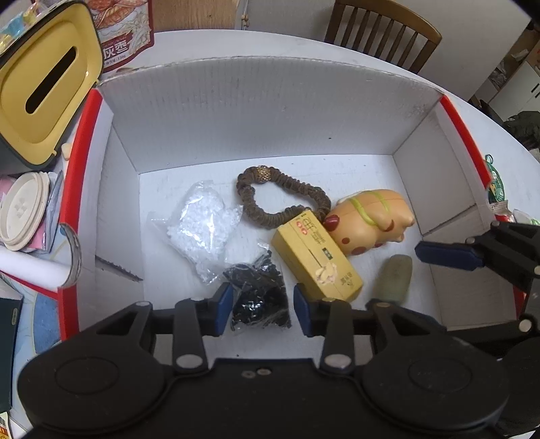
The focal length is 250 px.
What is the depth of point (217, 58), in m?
0.123
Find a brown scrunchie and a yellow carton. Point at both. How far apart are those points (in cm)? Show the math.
Brown scrunchie: pixel (261, 174), depth ~ 20.6 cm
Yellow carton: pixel (306, 247), depth ~ 17.1 cm
Difference across the image ~ 6.6 cm
Depth difference = 20.6 - 17.1 = 3.5 cm
Total distance = sqrt(difference across the image**2 + depth difference**2) = sqrt(6.6**2 + 3.5**2) = 7.5 cm
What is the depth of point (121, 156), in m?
0.161
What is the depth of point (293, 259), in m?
0.176
